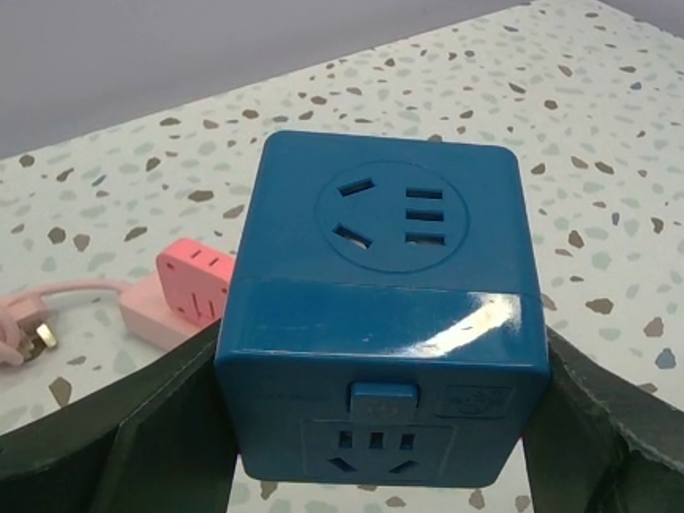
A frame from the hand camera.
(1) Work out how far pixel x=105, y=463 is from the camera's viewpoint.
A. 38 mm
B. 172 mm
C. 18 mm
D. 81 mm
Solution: D
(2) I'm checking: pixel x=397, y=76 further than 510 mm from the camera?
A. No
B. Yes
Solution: B
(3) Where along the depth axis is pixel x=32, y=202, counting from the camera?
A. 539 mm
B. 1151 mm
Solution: A
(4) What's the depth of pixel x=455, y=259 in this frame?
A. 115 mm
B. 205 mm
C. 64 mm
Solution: A
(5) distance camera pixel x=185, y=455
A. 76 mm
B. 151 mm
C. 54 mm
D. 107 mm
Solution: D
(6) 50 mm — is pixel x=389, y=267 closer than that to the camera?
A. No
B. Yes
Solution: A
